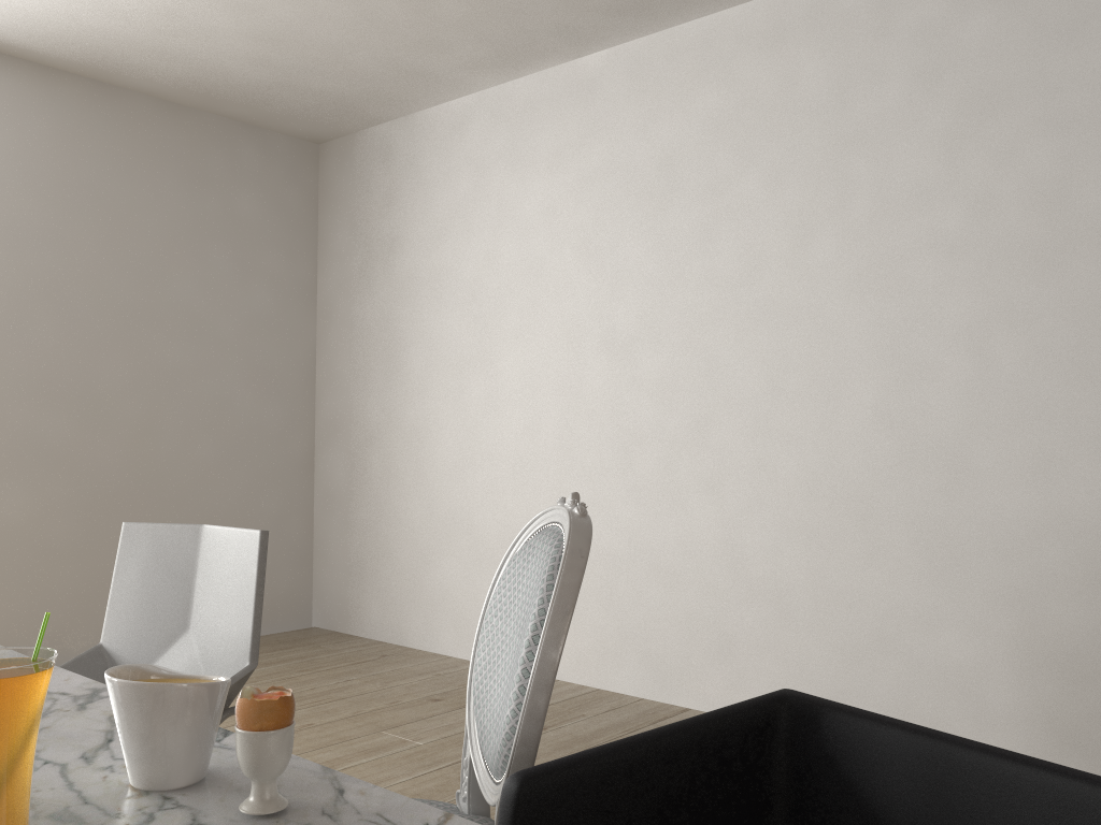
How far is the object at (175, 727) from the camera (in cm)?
91.7
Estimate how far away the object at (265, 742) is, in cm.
81.8
